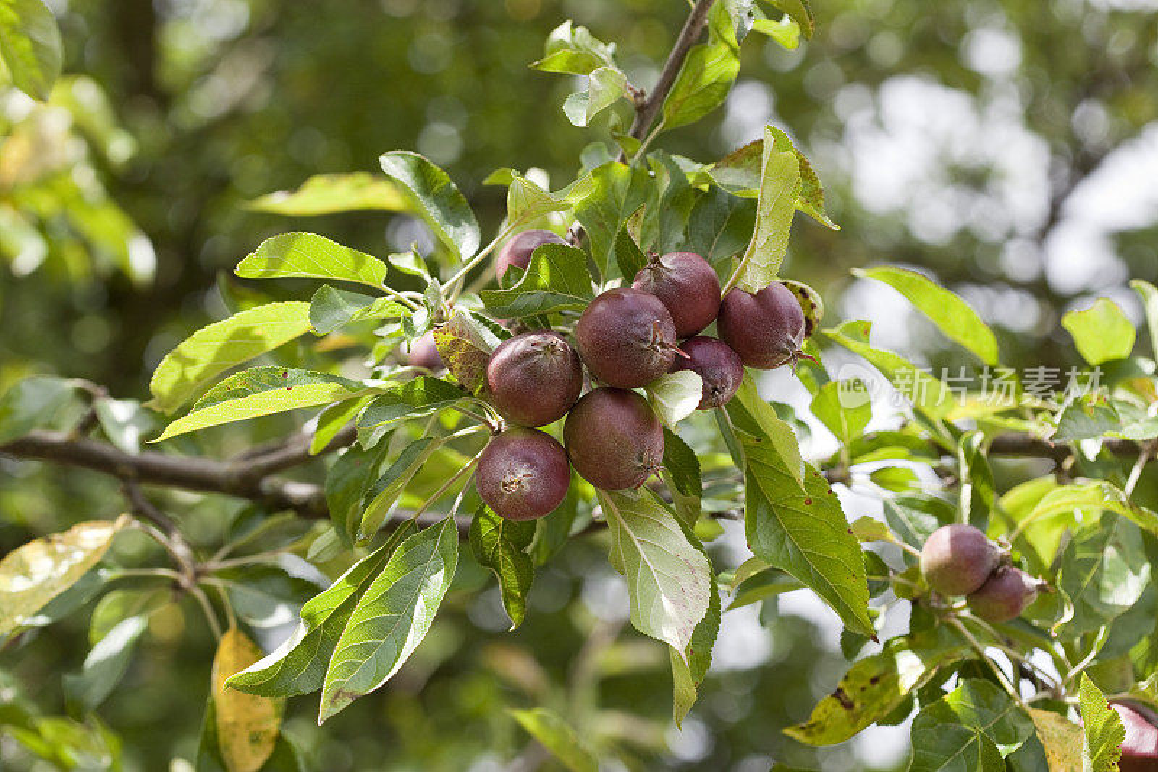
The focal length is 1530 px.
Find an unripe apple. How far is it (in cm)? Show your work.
Position in the image: (626, 338)
Endpoints: (586, 307), (668, 370)
Size in the image = √((668 - 586)² + (370 - 307)²) = 103 px
Actual size ≈ 3.3 cm
Depth = focal length × actual size / size in the image = 1530 × 3.3 / 103 = 49.0 cm
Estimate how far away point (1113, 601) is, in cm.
60.2
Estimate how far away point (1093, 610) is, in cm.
60.4
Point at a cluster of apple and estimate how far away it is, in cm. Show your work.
Position in the image: (614, 375)
Endpoints: (478, 465), (779, 283)
Size in the image = √((779 - 478)² + (465 - 283)²) = 352 px
Actual size ≈ 11.5 cm
Depth = focal length × actual size / size in the image = 1530 × 11.5 / 352 = 50.0 cm
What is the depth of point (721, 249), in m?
0.558
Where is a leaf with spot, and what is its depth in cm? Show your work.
Position in the image: (804, 530)
Endpoints: (728, 409), (873, 635)
Size in the image = √((873 - 728)² + (635 - 409)²) = 269 px
Actual size ≈ 9.5 cm
Depth = focal length × actual size / size in the image = 1530 × 9.5 / 269 = 54.0 cm
